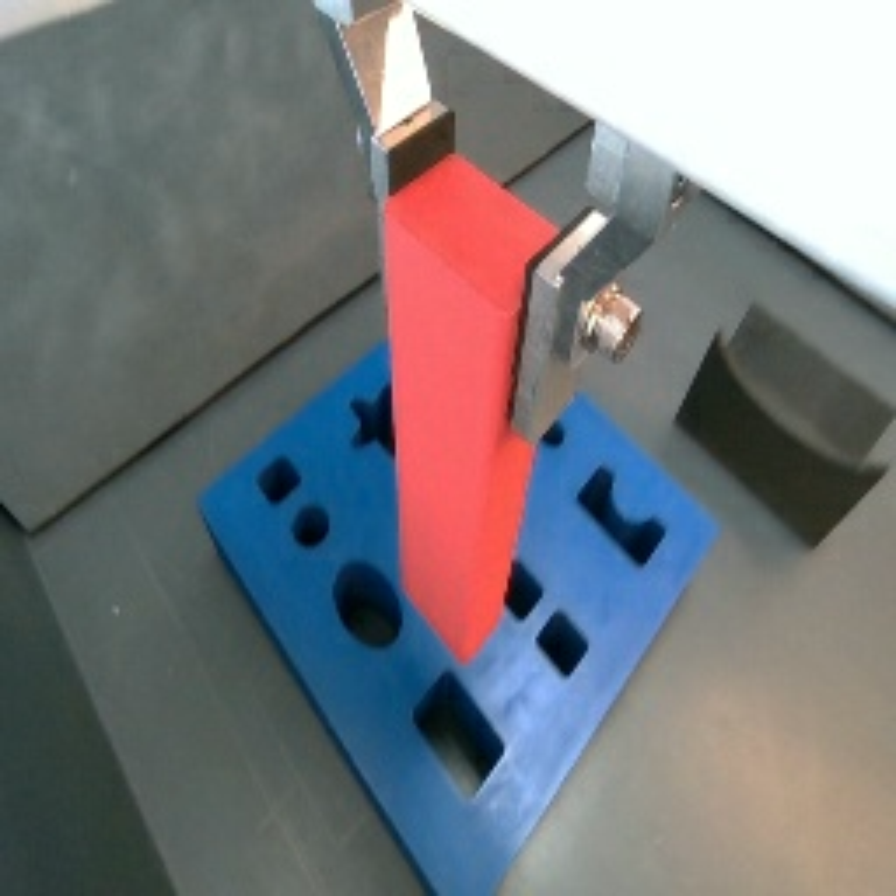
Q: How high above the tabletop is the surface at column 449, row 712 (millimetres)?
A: 0
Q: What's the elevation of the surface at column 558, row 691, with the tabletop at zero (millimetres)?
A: 49
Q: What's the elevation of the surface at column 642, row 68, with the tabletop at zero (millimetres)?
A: 301
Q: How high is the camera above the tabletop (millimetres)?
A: 336
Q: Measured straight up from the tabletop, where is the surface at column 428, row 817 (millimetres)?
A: 50
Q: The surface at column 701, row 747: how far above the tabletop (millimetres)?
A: 0
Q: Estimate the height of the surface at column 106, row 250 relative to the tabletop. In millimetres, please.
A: 83
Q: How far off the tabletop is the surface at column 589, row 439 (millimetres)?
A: 50
